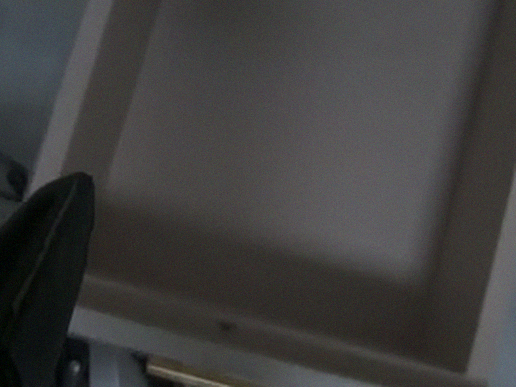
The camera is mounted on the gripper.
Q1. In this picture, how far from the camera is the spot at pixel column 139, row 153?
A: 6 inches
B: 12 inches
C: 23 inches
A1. C: 23 inches

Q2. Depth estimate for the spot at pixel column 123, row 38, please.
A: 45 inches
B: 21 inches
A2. B: 21 inches

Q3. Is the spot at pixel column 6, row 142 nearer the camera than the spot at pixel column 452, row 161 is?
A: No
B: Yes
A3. A: No

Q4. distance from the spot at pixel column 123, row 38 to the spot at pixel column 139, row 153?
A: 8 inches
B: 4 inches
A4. B: 4 inches

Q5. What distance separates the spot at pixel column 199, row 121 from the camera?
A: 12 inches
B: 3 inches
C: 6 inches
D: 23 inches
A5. D: 23 inches

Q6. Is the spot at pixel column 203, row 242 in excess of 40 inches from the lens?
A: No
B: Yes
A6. A: No

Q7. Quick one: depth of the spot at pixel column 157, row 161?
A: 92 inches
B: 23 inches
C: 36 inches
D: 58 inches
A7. B: 23 inches

